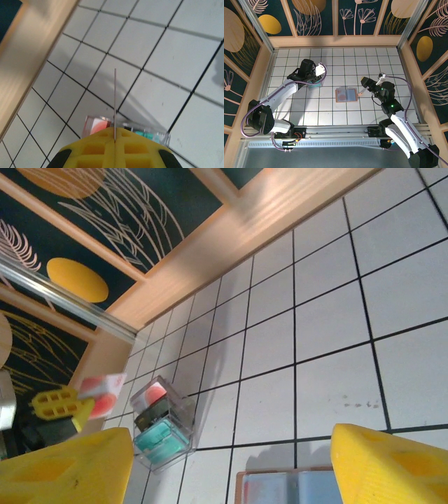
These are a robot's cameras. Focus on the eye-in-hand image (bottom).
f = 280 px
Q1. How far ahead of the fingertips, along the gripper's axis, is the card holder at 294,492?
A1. Approx. 11.2 cm.

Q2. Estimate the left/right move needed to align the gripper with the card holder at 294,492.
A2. Estimate: 6.9 cm right.

